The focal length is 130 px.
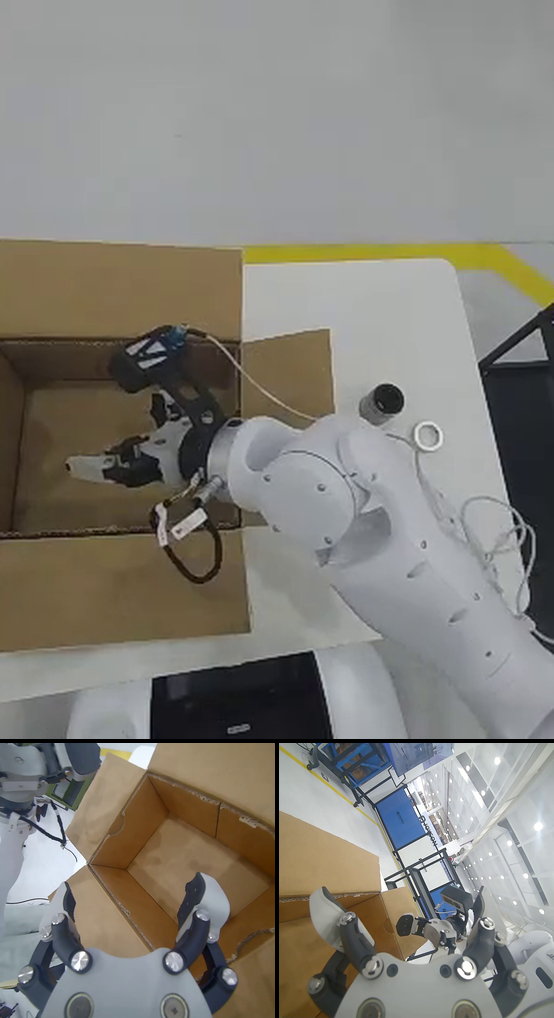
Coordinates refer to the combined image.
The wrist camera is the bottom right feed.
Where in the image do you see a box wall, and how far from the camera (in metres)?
(299, 847), 0.183 metres

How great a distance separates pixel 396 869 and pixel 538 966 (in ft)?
9.67

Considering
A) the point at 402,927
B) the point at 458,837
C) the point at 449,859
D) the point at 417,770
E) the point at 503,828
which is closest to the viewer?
the point at 402,927

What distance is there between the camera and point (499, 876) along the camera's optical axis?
18.362 ft

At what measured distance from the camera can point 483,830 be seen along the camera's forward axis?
4781mm

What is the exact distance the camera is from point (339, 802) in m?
1.94

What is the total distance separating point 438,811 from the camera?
568.0cm

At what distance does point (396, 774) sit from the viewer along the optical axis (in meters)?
2.56

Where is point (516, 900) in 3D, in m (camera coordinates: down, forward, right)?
(0.898, 5.275, 4.471)

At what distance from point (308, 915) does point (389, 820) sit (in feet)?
11.54

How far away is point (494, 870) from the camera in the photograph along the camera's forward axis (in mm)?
5724

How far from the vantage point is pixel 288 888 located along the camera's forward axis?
16.2 centimetres

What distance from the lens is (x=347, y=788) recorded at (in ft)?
7.82

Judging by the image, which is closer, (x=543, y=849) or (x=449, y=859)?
(x=449, y=859)

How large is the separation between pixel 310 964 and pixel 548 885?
19.639 ft

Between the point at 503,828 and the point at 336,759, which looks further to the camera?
the point at 503,828

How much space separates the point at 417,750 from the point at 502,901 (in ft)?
21.63

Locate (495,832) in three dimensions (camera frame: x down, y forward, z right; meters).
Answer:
(-1.925, 4.852, 3.189)
